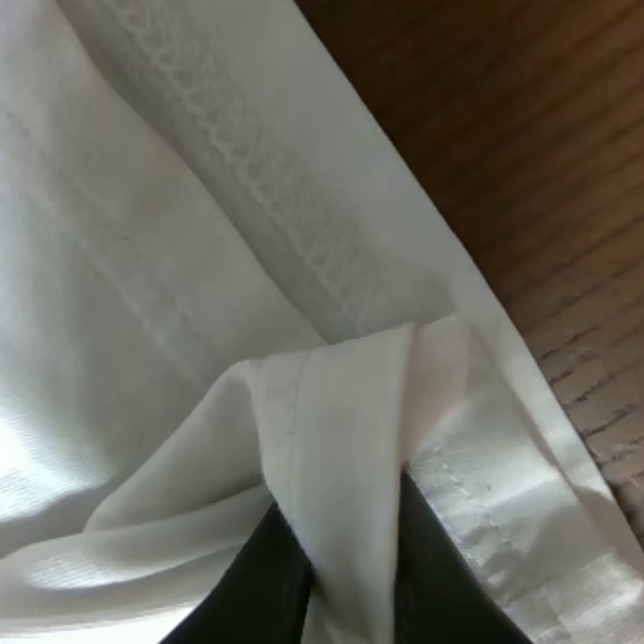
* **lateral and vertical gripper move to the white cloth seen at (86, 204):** 36 millimetres to the left, 48 millimetres up.
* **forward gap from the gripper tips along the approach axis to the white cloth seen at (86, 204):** 10 millimetres.
